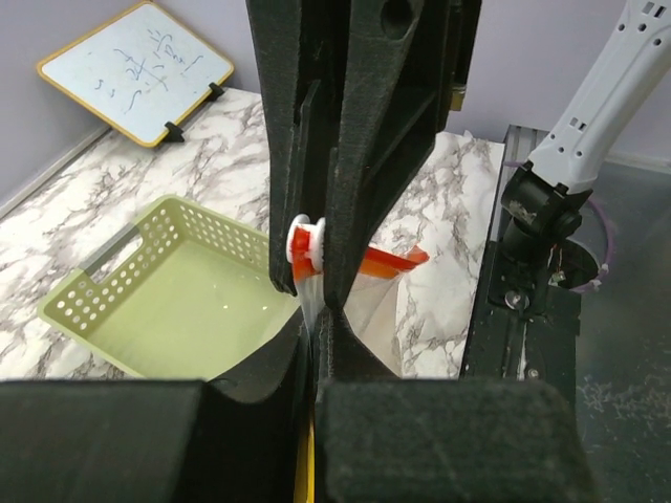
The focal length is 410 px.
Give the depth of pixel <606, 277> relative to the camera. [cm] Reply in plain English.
The z-distance from the camera to pixel <606, 277> is 55.2 cm.

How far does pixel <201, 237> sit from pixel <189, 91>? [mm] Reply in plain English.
The 3D distance between pixel <189, 91> and pixel <201, 237> comes to 366 mm.

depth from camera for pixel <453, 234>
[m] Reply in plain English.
The camera sees pixel <453, 234> at a depth of 0.604 m.

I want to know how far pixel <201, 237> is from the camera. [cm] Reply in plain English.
The estimated depth of pixel <201, 237> from the camera is 56.9 cm.

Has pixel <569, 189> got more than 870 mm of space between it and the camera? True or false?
false

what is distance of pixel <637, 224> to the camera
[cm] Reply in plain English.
In this image, the depth of pixel <637, 224> is roughly 61.0 cm.

